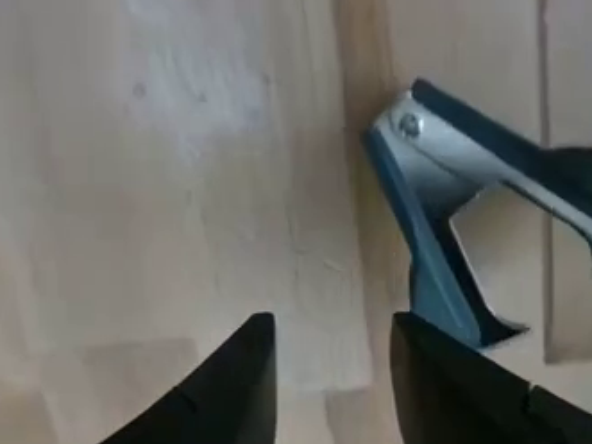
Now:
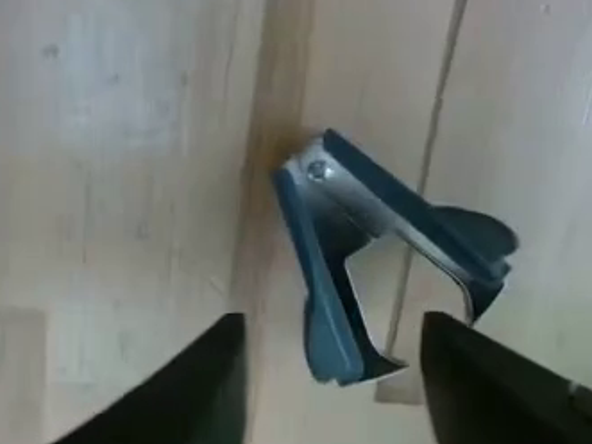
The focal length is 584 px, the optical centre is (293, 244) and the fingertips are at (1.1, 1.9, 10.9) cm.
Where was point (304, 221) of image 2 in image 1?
[401, 180]
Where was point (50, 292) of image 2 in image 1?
[193, 316]
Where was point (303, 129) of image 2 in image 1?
[398, 89]
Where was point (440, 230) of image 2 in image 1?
[554, 172]
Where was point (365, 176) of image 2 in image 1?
[461, 122]
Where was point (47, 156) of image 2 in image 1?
[156, 188]
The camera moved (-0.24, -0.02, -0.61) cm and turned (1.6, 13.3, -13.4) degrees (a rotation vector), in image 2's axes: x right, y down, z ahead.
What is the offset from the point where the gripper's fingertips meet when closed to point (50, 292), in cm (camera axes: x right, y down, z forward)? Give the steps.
In image 1: (193, 316)
Lens distortion: small
Corrected for the turn = (193, 316) rotated by (-1.6, -13.3, 13.4) degrees = (28, 295)
Parallax in x = 28 − 50 = -22 px
Pixels from centre = 28 − 293 = -265 px
Depth = (focal length × move right − pixels from centre × move ahead) / parallax = (584 × (-0.24) − (-265) × (-0.61)) / (-22) = (-140.16 − 161.65) / (-22) = -301.81 / (-22) = 13.7 cm
Right of the camera = (x − centre x) × depth / focal length = (50 − 293) × 13.7 / 584 = -5.7 cm
Down from the camera = (y − centre y) × depth / focal length = (292 − 244) × 13.7 / 584 = 1.1 cm
From the fingertips = (right, down, depth) − fingertips = (-5.7, 1.1, 13.7) − (1.1, 1.9, 10.9) = (-6.8, -0.8, 2.8) cm
Between the fingers? no
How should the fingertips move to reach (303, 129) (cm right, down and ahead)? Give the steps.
In image 1: (398, 89)
Lens distortion: small
Corrected for the turn = (398, 89) rotated by (-1.6, -13.3, 13.4) degrees = (292, 121)
Parallax in x = 292 − 303 = -11 px
Pixels from centre = 292 − 293 = -1 px
Depth = (focal length × move right − pixels from centre × move ahead) / parallax = (584 × (-0.24) − (-1) × (-0.61)) / (-11) = (-140.16 − 0.61) / (-11) = -140.77 / (-11) = 12.8 cm
Right of the camera = (x − centre x) × depth / focal length = (303 − 293) × 12.8 / 584 = 0.2 cm
Down from the camera = (y − centre y) × depth / focal length = (129 − 244) × 12.8 / 584 = -2.5 cm
From the fingertips = (right, down, depth) − fingertips = (0.2, -2.5, 12.8) − (1.1, 1.9, 10.9) = (-0.9, -4.4, 1.9) cm
Between the fingers? no
